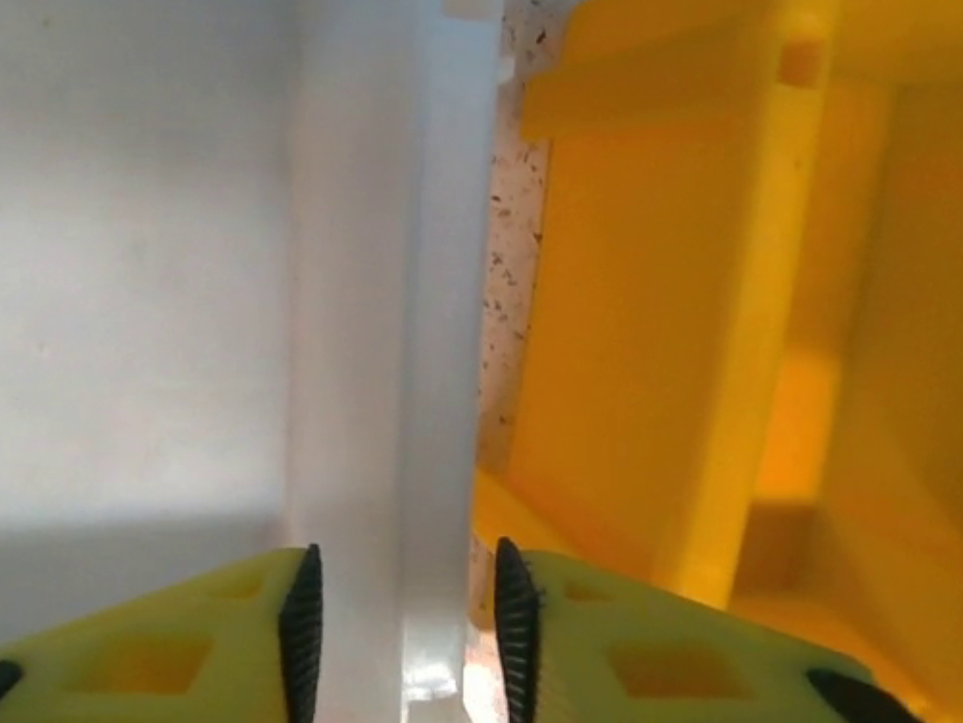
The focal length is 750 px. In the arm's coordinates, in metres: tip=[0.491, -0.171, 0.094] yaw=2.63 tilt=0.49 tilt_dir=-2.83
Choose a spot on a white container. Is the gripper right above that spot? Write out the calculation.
White container: pixel (139, 120)
Where the gripper would land: (411, 587)
Error right in the picture ≈ -0.030 m
Error up in the picture ≈ 0.064 m
Picture right, in the arm's axes = (cos(yaw), sin(yaw)) = (cos(2.63), sin(2.63)) = (-0.872, 0.490)
Picture up, in the arm's axes = (-sin(yaw), cos(yaw)) = (-0.490, -0.872)
Move = error right * picture right + error up * picture up = -0.030 * (-0.872, 0.490) + 0.064 * (-0.490, -0.872) = (-0.005, -0.071) m
Target = tip + move = (0.491, -0.171) + (-0.005, -0.071) = (0.486, -0.242) m
Distance to move = sqrt((-0.005)^2 + (-0.071)^2) = 0.071 m
Lined up (within 0.02 m)? 0.071 >= 0.02, so no
